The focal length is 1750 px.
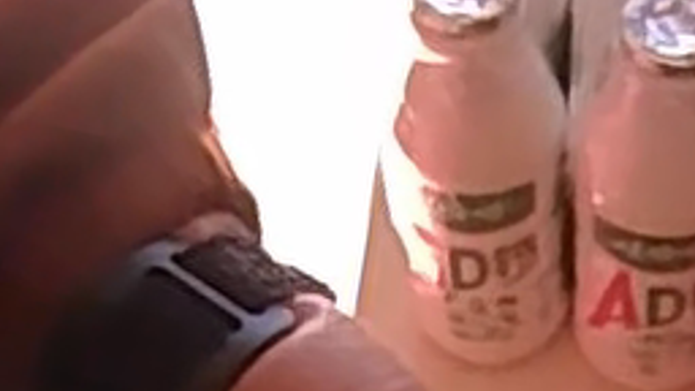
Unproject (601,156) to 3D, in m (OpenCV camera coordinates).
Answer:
(0.070, -0.011, 0.480)

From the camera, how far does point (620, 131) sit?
1.550 ft

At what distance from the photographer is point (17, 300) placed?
34.4 cm

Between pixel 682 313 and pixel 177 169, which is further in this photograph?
pixel 682 313

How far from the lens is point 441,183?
0.50m

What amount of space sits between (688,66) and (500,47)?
0.05 meters

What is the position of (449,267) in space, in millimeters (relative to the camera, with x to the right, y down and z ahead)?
(30, 21, 522)

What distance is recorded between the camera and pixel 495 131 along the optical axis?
0.48 metres

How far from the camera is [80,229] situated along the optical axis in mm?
349

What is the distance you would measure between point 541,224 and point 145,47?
18.0 cm

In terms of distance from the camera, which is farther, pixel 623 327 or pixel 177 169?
pixel 623 327

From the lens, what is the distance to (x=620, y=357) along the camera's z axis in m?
0.54

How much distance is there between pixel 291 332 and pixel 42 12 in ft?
0.27

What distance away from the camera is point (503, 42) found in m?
0.46

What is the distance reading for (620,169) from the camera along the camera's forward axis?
47.9 cm

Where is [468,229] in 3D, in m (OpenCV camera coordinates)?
(0.035, 0.010, 0.505)

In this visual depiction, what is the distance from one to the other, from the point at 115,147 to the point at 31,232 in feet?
0.08

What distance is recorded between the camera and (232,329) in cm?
33.8

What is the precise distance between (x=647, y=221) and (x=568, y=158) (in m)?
0.03
